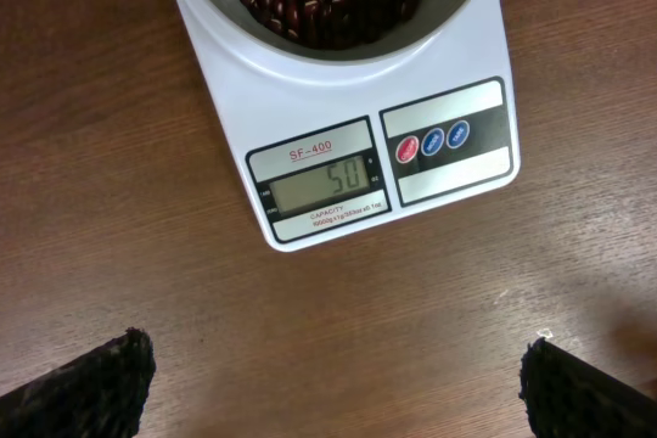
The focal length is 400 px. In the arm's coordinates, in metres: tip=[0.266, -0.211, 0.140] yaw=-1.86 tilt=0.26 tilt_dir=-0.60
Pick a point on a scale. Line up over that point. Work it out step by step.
Scale: at (372, 139)
Going straight down, the gripper lands at: (324, 230)
Error right in the picture ≈ 0.026 m
Error up in the picture ≈ 0.052 m
Picture right, in the arm's axes = (cos(yaw), sin(yaw)) = (cos(-1.86), sin(-1.86)) = (-0.285, -0.958)
Picture up, in the arm's axes = (-sin(yaw), cos(yaw)) = (0.958, -0.285)
Move = error right × picture right + error up × picture up = 0.026 × (-0.285, -0.958) + 0.052 × (0.958, -0.285) = (0.042, -0.040) m
New position = tip + move = (0.266, -0.211) + (0.042, -0.040) = (0.308, -0.251) m
Distance to move = √(0.042² + (-0.040)²) = 0.058 m
Lined up before moving (within 0.02 m)? 0.058 ≥ 0.02, so no
